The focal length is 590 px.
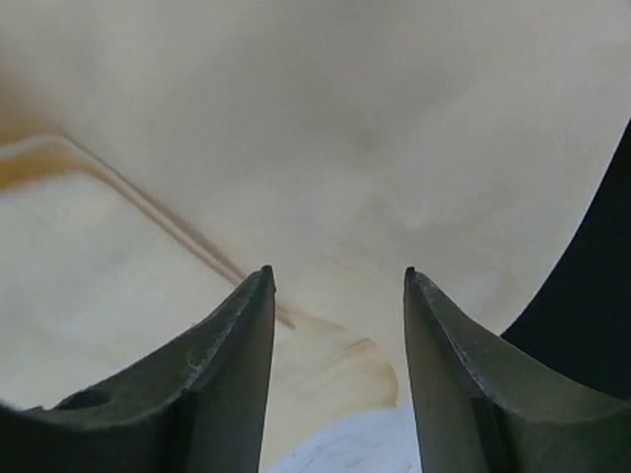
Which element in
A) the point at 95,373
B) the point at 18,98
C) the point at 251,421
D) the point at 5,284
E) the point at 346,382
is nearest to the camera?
the point at 251,421

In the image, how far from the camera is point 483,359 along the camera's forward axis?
3.48 inches

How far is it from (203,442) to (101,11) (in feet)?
0.361

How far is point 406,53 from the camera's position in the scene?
0.180 m

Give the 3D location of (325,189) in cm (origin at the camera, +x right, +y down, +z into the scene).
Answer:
(0.3, -1.6, 19.8)

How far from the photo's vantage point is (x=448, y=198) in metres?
0.223

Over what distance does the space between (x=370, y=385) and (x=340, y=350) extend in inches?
1.31

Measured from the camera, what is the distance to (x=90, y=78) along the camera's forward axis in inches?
5.88

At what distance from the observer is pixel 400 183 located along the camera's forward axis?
0.689 ft

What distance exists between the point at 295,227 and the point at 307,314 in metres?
0.043

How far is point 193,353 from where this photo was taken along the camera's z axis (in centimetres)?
9.4

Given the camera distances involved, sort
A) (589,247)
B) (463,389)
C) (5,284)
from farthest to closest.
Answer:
(589,247), (5,284), (463,389)

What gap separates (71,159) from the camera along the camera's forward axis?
0.523 feet

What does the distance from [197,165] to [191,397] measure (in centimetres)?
10.9

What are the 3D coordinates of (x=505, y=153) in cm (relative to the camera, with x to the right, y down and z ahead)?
(7.4, -3.2, 22.2)

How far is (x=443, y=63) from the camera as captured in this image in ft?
0.617

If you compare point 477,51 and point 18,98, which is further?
point 477,51

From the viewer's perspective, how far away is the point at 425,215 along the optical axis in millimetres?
224

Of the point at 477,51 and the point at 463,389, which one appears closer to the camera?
the point at 463,389

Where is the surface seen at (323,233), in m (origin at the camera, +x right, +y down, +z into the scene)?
(0.003, -0.001, 0.209)

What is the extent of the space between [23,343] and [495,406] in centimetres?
16.3

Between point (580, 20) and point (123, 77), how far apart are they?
0.511ft

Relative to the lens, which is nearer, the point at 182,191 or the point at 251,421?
the point at 251,421
